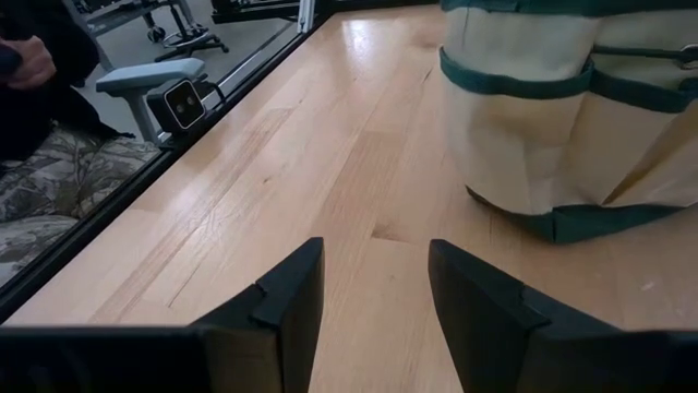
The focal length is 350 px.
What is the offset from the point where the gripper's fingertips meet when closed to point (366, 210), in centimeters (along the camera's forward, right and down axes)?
(15.6, 0.4, -0.8)

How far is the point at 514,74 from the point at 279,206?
0.630 ft

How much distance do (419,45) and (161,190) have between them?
37.3 cm

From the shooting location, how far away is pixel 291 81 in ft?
1.54

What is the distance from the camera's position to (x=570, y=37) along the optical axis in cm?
13.7

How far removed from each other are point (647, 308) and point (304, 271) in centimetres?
19.2

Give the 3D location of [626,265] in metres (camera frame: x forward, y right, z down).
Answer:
(0.196, 0.156, 0.039)

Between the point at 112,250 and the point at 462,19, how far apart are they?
29.4cm

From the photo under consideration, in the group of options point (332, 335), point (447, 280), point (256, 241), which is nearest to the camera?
point (447, 280)

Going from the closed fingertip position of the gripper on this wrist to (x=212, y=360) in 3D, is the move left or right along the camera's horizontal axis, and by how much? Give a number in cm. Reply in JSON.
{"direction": "left", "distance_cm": 2.5}

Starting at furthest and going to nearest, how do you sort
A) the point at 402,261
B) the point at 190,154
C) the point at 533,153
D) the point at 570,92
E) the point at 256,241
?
the point at 190,154 → the point at 256,241 → the point at 402,261 → the point at 533,153 → the point at 570,92

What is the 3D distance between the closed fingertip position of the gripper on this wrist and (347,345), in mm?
103

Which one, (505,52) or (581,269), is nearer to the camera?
(505,52)

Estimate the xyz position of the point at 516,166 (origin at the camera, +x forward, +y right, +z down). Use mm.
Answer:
(181, 87, -15)

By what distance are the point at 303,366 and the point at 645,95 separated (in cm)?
16.9

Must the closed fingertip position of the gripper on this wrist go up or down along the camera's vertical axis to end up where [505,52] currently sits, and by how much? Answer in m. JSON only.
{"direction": "up", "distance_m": 0.080}

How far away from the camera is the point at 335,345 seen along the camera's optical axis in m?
0.19

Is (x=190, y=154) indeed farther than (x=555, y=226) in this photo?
Yes

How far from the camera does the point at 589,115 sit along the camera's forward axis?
6.26 inches

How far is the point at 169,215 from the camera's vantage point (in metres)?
0.30

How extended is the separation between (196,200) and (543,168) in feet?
0.87

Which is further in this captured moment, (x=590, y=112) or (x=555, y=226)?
(x=555, y=226)

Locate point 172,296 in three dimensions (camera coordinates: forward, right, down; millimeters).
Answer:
(237, -117, 67)

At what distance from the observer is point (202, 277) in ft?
0.80

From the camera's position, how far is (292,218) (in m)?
0.27

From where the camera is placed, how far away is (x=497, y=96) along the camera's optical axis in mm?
158

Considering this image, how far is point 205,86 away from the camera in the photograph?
1.382ft
